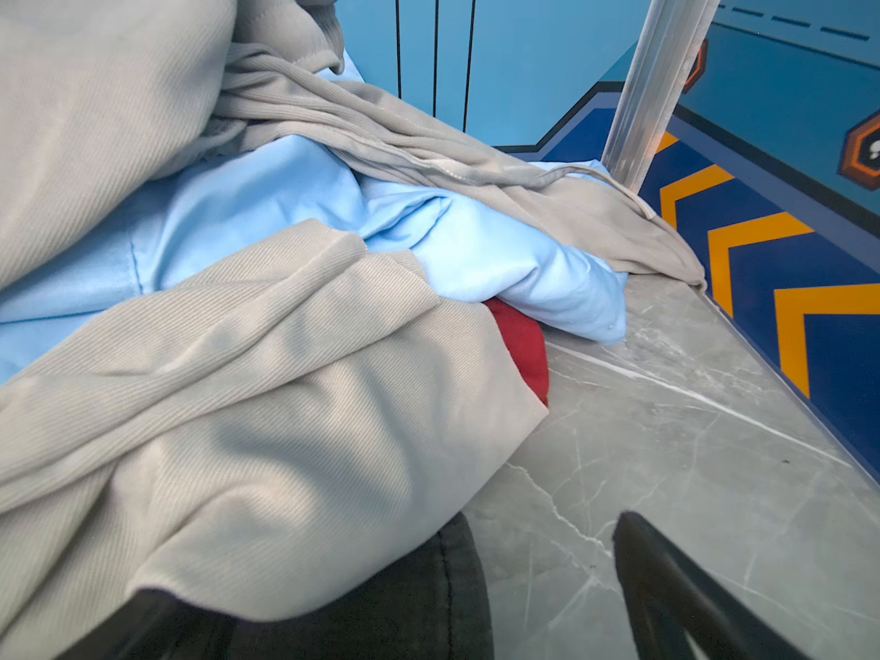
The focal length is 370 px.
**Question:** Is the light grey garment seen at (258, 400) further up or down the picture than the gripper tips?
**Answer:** In the picture, the light grey garment seen at (258, 400) appears further up.

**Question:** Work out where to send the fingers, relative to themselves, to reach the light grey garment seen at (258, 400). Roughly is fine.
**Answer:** That's 5 cm left, 2 cm up and 2 cm forward.

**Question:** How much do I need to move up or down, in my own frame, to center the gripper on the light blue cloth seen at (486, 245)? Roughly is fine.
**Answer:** Shift 4 cm up to line up.

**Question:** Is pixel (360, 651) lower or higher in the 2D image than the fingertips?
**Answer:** Pixel (360, 651) is lower in the 2D image.

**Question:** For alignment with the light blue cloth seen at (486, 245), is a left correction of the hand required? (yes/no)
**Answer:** No.

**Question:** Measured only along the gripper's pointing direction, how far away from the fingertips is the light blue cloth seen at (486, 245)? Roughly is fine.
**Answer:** Approximately 11 cm.

